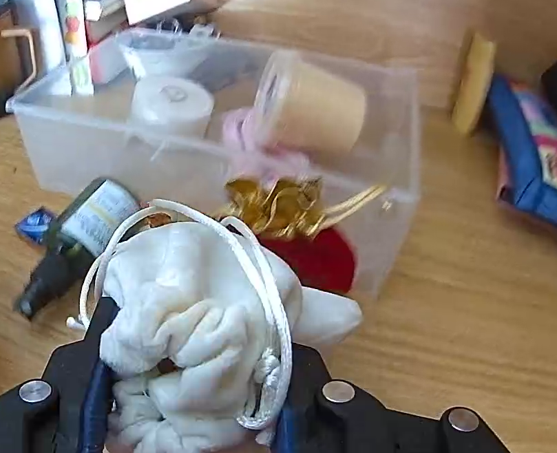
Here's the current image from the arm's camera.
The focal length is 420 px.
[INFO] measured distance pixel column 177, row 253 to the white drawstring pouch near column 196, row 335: 22 mm.
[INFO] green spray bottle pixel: column 79, row 232
